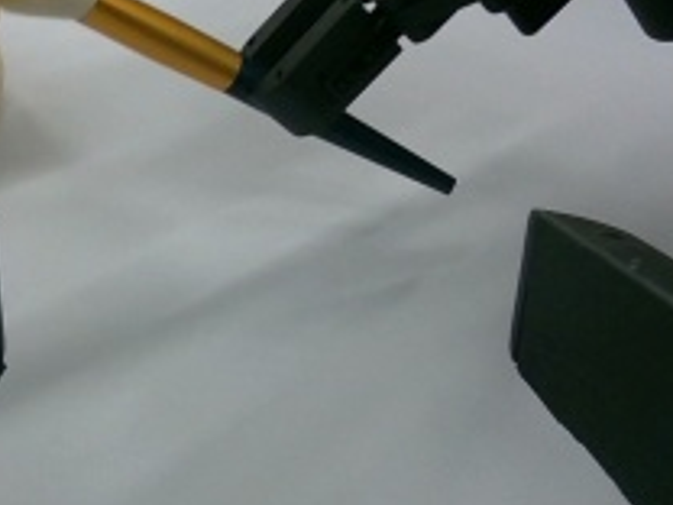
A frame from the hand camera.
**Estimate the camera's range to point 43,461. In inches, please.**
About 7.3 in

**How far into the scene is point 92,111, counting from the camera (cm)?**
About 29.9 cm

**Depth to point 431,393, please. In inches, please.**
About 9.4 in

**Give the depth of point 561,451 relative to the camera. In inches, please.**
About 9.4 in

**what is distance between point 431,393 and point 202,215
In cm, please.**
About 10.6 cm

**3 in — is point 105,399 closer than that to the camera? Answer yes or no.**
No

